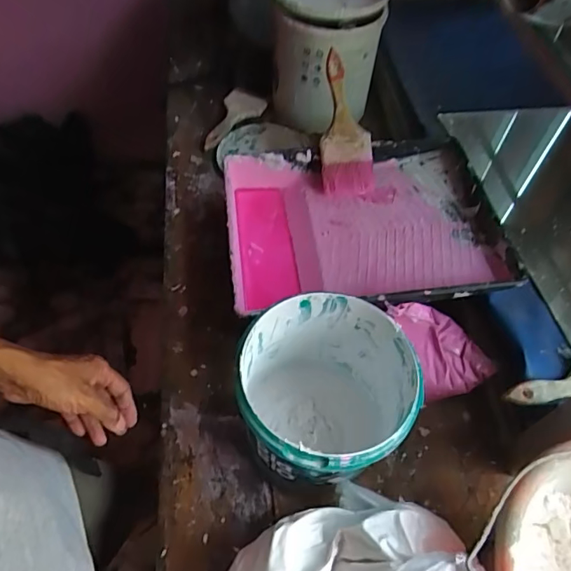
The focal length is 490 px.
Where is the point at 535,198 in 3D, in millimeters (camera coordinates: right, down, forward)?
(718, -252, 1423)

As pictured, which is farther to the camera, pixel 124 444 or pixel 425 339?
pixel 124 444

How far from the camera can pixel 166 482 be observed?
20.99 inches

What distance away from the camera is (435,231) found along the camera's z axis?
694 mm

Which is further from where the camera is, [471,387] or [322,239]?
[322,239]

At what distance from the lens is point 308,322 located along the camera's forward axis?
1.736 ft

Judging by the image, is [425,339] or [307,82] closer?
[425,339]

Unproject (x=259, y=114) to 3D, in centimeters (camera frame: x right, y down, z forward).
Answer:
(-4.9, -32.6, 94.4)

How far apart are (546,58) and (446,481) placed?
0.710 m

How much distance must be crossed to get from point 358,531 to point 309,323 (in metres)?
0.205

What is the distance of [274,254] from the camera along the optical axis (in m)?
0.716

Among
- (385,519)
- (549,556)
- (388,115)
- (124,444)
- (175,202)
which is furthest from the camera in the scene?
(124,444)

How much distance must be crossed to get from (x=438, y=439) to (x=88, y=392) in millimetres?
389

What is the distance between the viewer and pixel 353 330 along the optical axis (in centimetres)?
52.6

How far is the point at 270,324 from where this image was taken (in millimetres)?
494

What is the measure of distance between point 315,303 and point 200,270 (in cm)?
24.1

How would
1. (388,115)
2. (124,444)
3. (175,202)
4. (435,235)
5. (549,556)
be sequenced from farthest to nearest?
(124,444)
(388,115)
(175,202)
(435,235)
(549,556)

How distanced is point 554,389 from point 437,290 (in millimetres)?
165

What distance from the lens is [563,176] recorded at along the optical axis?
131.1 centimetres

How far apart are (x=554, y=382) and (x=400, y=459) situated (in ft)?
0.624

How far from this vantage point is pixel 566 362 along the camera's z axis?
0.588m

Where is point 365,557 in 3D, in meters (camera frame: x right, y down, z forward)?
(0.068, 0.229, 0.416)

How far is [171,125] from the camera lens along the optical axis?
0.922 m
